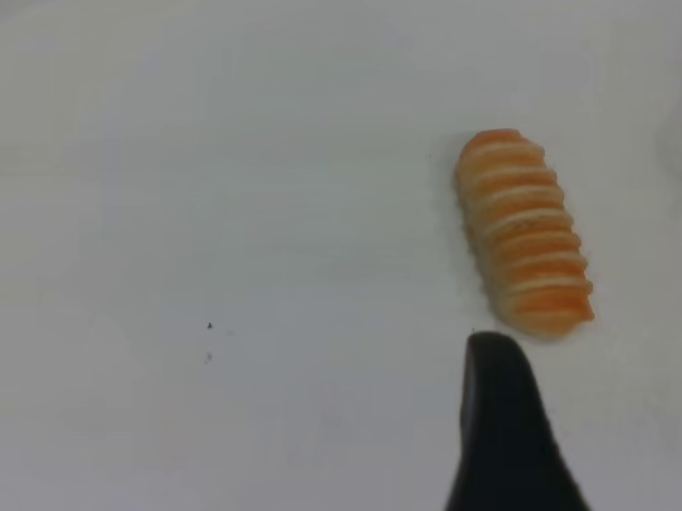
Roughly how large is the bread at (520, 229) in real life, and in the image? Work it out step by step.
True size ≈ 14.7 cm
Endpoints: (485, 130), (559, 336)
Apparent size = √((559 - 485)² + (336 - 130)²) = 219 px
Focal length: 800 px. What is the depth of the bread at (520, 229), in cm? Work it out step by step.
Depth = focal length · true size / apparent size = 800 · 14.7 / 219 = 53.7 cm
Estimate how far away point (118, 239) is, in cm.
54.2
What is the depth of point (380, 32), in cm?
63.0
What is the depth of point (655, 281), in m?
0.525
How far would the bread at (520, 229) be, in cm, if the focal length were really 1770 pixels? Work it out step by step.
Depth = focal length · true size / apparent size = 1770 · 14.7 / 219 = 118.8 cm
